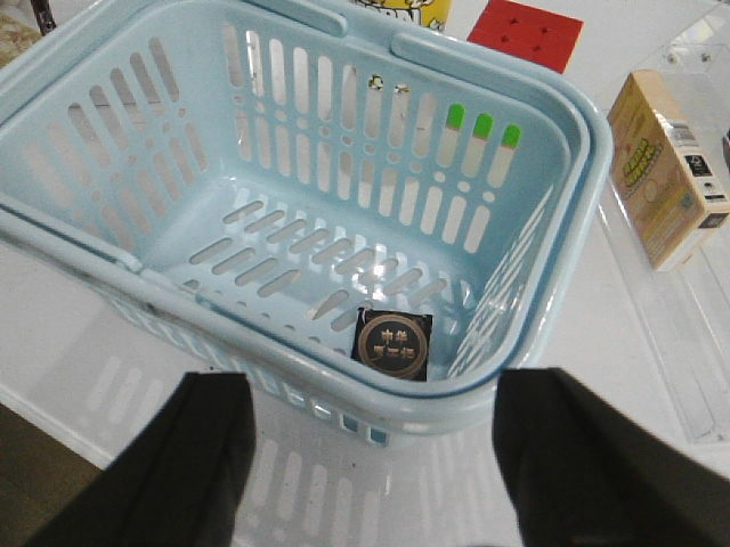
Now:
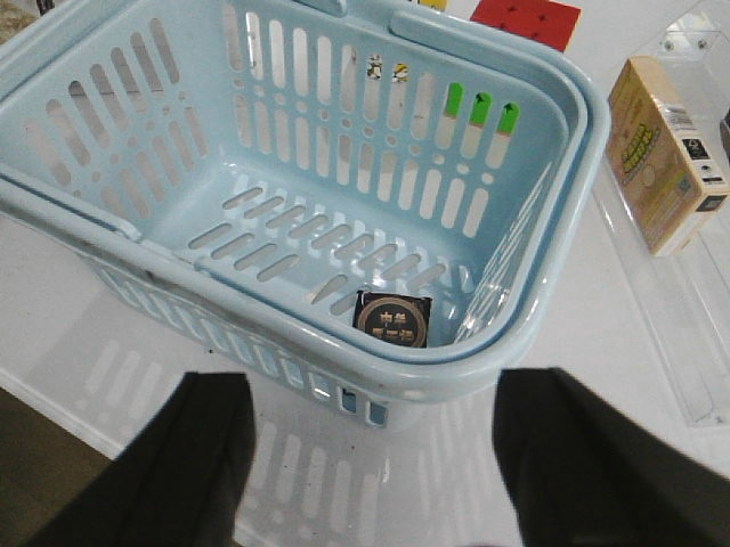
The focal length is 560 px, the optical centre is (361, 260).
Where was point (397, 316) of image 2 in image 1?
[398, 333]
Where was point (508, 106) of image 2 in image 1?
[509, 128]
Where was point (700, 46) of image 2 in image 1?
[704, 59]
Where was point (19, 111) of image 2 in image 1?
[20, 135]
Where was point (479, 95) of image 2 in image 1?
[481, 116]
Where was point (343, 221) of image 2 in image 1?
[344, 235]
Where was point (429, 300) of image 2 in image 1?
[430, 317]
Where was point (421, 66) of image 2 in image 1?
[422, 87]
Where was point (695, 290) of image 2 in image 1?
[696, 304]
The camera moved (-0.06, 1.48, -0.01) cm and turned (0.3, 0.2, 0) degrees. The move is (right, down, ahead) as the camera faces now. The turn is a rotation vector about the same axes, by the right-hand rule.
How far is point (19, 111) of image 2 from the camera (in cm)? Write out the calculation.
In image 1: (20, 135)
Lens distortion: small
Without the rotation = (20, 135) rotated by (-0.3, -0.2, 0) degrees = (18, 138)
Disparity in y = 138 - 111 = 27 px
Pixels from centre = 138 - 260 = -122 px
Depth = (focal length * move down - pixels from centre * move ahead) / disparity = (560 * 1.48 - (-122) * (-0.01)) / 27 = (828.8 - 1.22) / 27 = 827.58 / 27 = 30.7 cm
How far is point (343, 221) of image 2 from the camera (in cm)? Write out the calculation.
In image 1: (344, 235)
Lens distortion: small
Without the rotation = (344, 235) rotated by (-0.3, -0.2, 0) degrees = (342, 238)
Disparity in y = 238 - 221 = 17 px
Pixels from centre = 238 - 260 = -22 px
Depth = (focal length * move down - pixels from centre * move ahead) / disparity = (560 * 1.48 - (-22) * (-0.01)) / 17 = (828.8 - 0.22) / 17 = 828.58 / 17 = 48.7 cm
